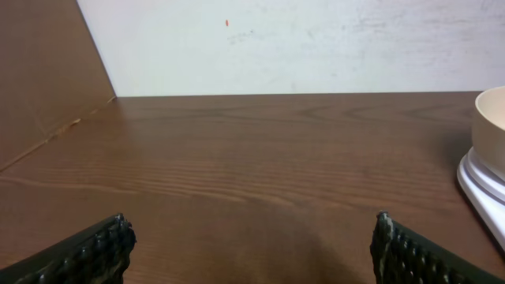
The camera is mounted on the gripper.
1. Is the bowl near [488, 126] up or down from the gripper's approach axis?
down
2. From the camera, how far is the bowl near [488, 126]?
24.9 cm
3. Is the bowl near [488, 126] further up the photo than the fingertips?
yes
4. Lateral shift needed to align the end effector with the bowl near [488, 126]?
right: 23.0 cm
